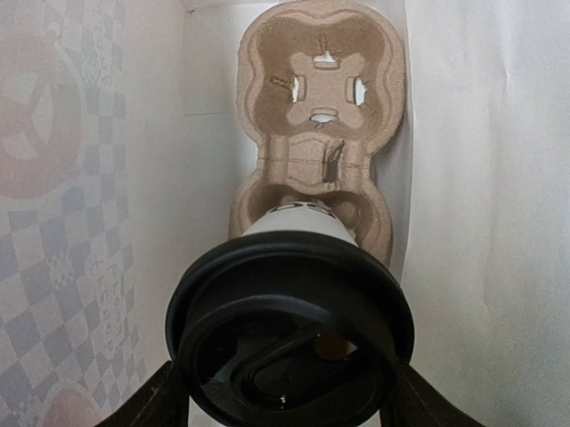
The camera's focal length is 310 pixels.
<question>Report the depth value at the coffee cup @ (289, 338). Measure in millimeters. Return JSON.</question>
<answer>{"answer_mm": 81}</answer>
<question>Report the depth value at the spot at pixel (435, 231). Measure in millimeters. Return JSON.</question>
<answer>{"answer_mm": 197}</answer>
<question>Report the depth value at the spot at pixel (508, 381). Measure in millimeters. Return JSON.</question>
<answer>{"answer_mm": 161}</answer>
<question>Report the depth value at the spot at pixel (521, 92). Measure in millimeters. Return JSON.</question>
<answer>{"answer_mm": 139}</answer>
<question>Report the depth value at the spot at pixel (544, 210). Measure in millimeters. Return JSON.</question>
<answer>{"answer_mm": 141}</answer>
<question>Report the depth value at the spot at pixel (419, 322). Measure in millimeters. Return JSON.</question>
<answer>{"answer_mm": 212}</answer>
